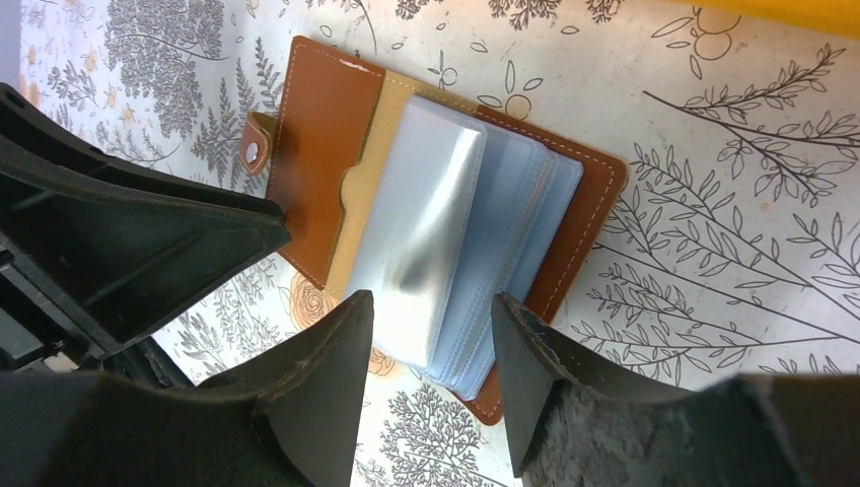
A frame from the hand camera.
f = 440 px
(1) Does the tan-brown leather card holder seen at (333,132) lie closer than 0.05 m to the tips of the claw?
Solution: no
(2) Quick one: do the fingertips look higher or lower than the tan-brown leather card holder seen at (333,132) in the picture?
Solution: lower
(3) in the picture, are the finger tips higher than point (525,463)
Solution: yes
